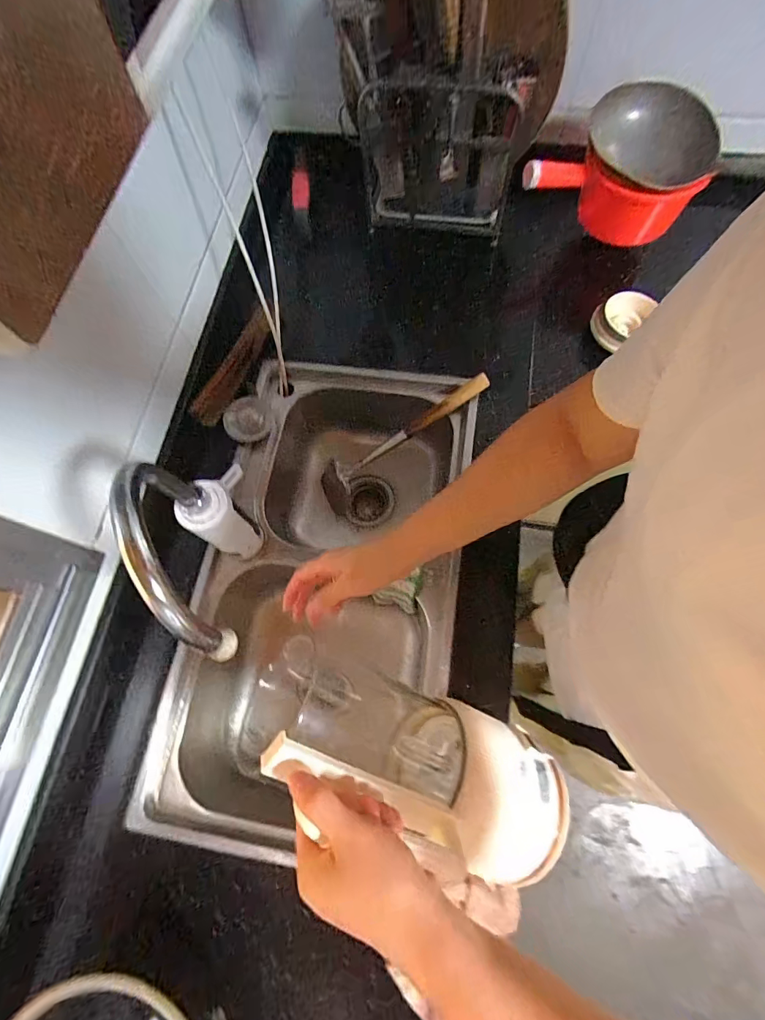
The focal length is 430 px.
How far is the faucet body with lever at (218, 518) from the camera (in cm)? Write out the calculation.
Endpoints: (228, 471), (255, 556)
Actual span ≈ 13.0 cm
Span in the image = √((255 - 228)² + (556 - 471)²) = 89 px
Depth = focal length × actual span / span in the image = 430 × 13.0 / 89 = 62.8 cm
